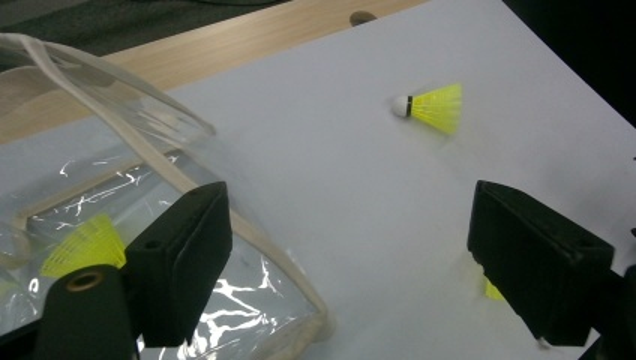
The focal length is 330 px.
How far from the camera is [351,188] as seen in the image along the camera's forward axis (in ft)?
1.244

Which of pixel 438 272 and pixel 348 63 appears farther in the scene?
pixel 348 63

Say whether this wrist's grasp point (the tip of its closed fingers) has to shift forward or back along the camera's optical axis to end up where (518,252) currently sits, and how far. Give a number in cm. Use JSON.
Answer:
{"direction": "back", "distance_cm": 3.6}

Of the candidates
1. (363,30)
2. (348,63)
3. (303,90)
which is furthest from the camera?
(363,30)

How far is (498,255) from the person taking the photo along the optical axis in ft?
0.275

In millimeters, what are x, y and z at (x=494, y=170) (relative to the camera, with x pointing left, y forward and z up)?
(-231, 421, 12)

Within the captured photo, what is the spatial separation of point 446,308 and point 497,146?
0.762 feet

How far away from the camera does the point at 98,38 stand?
121.0 centimetres

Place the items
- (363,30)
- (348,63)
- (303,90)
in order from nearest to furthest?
(303,90), (348,63), (363,30)

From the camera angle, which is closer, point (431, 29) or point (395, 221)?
point (395, 221)

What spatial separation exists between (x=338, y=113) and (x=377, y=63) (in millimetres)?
109

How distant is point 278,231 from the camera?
0.345 meters

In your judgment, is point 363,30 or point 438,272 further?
point 363,30

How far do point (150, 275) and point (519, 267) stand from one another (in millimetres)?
82

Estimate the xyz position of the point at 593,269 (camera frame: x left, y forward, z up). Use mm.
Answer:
(-54, 63, -17)

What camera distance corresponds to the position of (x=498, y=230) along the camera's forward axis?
0.083 m

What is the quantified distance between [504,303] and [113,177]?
0.441 metres

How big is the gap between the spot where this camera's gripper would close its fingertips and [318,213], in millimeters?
250

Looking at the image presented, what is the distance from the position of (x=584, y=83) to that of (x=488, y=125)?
0.702 ft

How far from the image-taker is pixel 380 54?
470mm

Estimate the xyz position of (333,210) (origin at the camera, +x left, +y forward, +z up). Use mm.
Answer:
(-19, 365, -35)

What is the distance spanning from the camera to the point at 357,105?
0.427 m

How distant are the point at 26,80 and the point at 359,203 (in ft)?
1.029

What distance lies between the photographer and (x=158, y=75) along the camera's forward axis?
1.376 feet

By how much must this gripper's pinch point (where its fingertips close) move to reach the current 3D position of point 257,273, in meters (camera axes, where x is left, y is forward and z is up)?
(0.070, 0.210, -0.087)

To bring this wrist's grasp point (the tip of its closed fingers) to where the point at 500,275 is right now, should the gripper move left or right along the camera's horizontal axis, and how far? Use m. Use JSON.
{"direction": "right", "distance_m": 0.037}

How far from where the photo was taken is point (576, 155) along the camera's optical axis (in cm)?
45.3
